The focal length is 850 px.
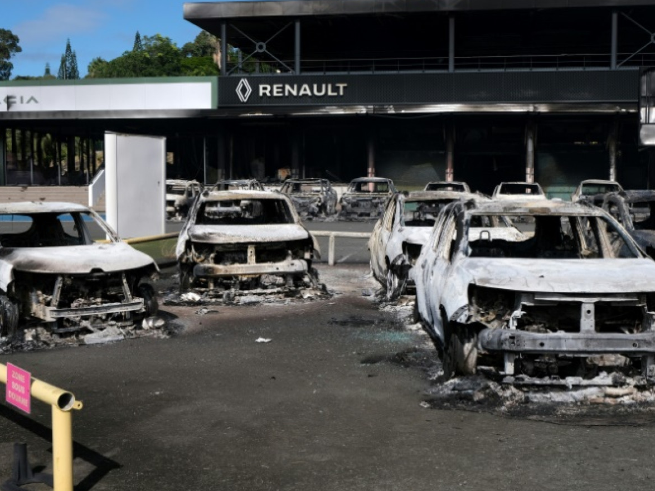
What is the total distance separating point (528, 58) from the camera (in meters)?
43.1

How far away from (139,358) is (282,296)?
361cm

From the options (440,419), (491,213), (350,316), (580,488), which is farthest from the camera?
(350,316)

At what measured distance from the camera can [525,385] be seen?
669cm

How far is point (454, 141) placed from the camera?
1442 inches

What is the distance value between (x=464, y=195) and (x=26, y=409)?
7392 millimetres

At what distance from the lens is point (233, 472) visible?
5.09 m

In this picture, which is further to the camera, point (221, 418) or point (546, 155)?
point (546, 155)

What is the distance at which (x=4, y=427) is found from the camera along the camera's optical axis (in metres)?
6.05

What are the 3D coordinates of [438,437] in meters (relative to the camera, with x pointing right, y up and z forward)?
(0.75, -1.30, 5.76)

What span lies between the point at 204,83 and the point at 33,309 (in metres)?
29.6

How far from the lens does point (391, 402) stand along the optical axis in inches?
262

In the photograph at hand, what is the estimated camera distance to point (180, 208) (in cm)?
3114

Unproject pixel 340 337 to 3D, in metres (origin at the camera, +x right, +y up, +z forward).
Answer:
(0.15, -1.00, 9.30)

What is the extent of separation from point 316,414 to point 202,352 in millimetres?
2514

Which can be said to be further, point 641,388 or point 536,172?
point 536,172

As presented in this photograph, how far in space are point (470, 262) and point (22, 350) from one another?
457 cm

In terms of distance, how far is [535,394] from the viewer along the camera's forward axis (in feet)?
21.8

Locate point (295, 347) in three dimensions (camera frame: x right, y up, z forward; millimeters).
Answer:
(-331, -1044, 8748)

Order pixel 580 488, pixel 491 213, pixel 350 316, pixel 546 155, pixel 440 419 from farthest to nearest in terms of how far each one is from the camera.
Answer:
pixel 546 155 > pixel 350 316 > pixel 491 213 > pixel 440 419 > pixel 580 488

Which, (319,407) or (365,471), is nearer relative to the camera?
(365,471)

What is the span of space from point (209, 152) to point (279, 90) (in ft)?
21.3

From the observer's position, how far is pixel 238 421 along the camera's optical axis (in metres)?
6.12
